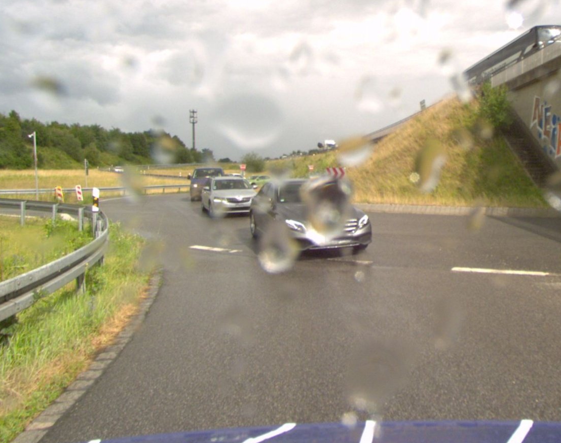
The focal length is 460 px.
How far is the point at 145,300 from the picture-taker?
7173 mm

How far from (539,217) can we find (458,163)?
7858 millimetres

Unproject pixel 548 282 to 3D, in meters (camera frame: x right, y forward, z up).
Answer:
(4.26, 6.69, -0.99)

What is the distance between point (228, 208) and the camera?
54.1ft

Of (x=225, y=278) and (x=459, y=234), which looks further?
(x=459, y=234)

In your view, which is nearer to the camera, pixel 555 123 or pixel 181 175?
pixel 555 123

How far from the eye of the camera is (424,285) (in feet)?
22.6

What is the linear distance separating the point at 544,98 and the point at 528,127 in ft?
6.65

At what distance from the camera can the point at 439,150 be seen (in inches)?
877

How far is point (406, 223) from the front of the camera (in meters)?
14.0

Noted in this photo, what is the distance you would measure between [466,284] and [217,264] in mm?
4861

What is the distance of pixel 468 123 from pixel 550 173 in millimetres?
5741

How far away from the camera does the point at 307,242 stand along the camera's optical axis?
856 centimetres

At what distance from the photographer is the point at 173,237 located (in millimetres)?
13700

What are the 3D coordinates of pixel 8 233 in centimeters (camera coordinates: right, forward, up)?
(-811, 1641, -29)

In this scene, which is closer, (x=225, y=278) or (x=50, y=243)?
(x=225, y=278)

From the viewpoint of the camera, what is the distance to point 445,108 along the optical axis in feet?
88.3

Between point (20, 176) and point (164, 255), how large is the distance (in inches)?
2685

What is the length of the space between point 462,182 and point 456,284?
14.1 m

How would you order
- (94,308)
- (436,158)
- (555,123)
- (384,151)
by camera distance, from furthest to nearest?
(384,151) > (436,158) > (555,123) > (94,308)

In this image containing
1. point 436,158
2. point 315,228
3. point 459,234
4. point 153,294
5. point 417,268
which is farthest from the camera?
point 436,158

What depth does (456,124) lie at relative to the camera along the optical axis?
929 inches

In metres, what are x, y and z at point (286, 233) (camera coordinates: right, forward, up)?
(0.19, 8.76, -0.21)
